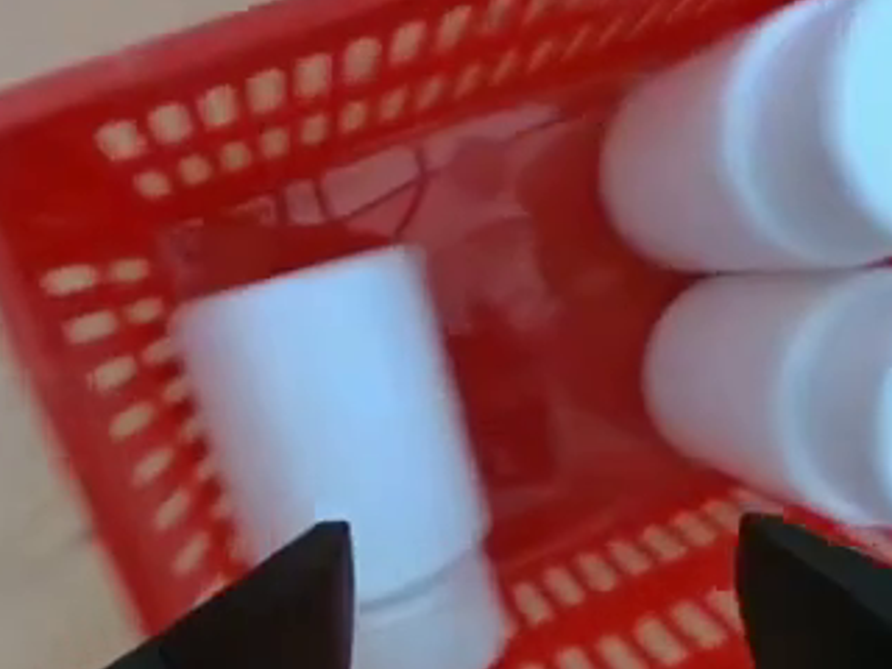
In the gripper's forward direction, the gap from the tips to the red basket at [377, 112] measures 59 mm.
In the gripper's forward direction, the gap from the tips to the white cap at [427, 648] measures 15 mm.
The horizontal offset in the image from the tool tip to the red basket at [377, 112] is 23 mm left.
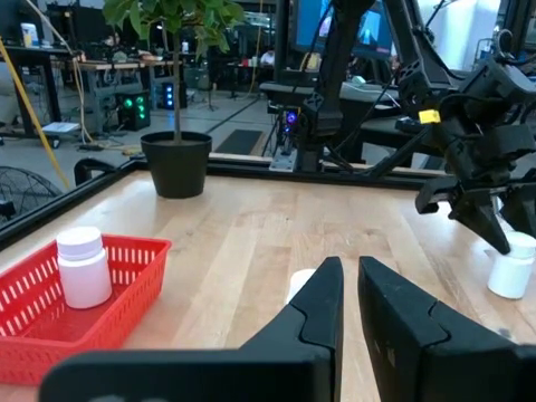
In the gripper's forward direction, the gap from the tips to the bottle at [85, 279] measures 186 mm.
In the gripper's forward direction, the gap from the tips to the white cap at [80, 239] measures 189 mm.
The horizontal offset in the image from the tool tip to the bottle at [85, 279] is 218 mm left.
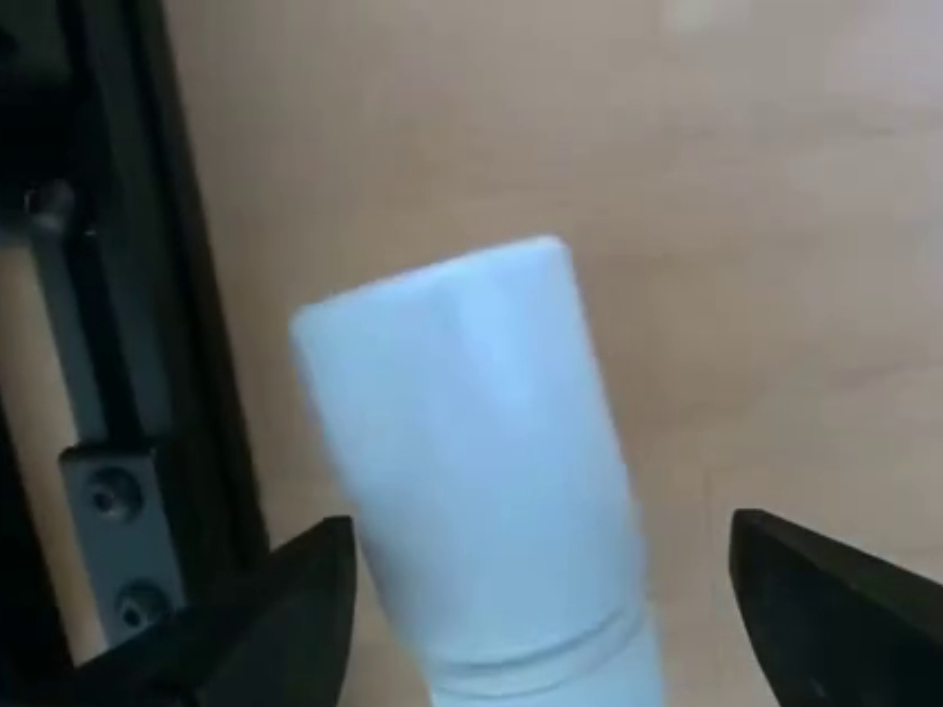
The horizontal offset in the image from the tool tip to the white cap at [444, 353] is 13 mm left.
